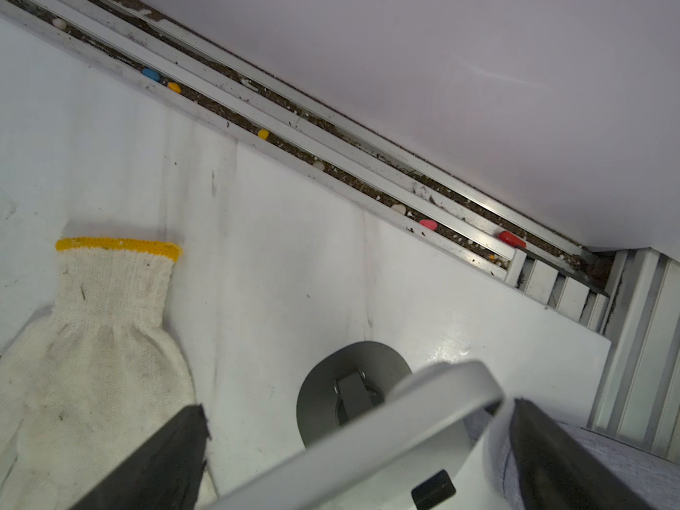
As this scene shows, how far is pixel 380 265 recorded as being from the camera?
0.23 meters

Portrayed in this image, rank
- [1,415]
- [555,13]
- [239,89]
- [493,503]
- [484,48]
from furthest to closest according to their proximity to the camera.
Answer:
[239,89] > [493,503] > [1,415] > [484,48] > [555,13]

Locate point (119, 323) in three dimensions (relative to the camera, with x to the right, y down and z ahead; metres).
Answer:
(-0.135, 0.039, 0.212)

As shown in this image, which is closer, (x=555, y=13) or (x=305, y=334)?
(x=555, y=13)

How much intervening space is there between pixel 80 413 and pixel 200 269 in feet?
0.33

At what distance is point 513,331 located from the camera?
9.35 inches

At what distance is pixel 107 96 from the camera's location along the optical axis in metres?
0.23

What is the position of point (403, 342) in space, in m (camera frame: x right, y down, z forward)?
(0.045, 0.056, 0.231)

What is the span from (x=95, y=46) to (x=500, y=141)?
0.31m

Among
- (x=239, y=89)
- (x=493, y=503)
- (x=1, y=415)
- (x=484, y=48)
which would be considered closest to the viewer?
(x=484, y=48)

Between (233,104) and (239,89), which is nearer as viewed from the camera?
(233,104)

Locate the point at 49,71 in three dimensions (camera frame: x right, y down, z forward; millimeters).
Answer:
(-195, -115, 224)

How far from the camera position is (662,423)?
0.24 meters

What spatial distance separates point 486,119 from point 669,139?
89 mm

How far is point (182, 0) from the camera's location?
24.3 cm

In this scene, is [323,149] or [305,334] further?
[323,149]

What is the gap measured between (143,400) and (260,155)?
160 mm

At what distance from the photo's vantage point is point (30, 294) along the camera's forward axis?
0.712 ft

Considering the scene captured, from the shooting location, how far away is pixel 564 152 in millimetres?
194

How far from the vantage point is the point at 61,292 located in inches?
8.21

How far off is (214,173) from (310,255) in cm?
8.4

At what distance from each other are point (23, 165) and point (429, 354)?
0.29 metres

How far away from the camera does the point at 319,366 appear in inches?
8.84
